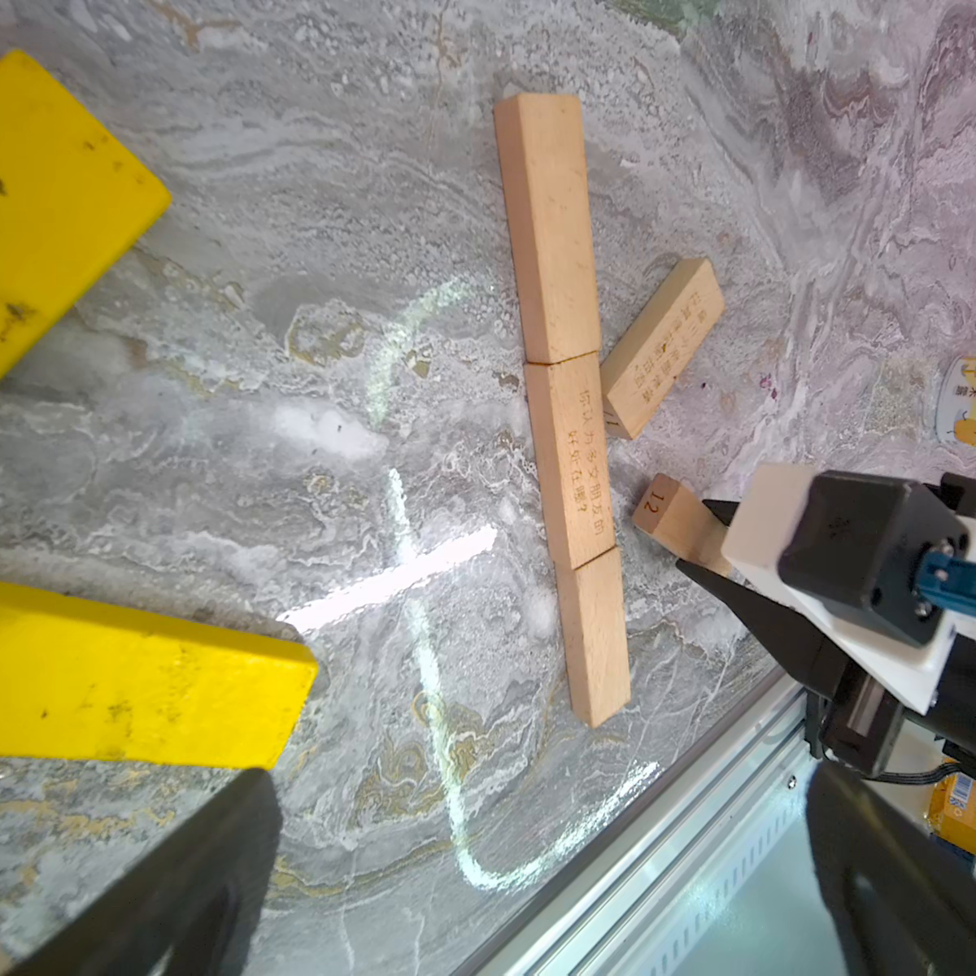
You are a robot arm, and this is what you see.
What's the range from the camera to the tan wood building block at (644, 363), in cm? Leave out the unit.
21.5
real length of the tan wood building block at (644, 363), in cm? Leave out the unit.
7.8
Width across the tan wood building block at (644, 363), please. I need it in cm. Leave out the unit.
2.8
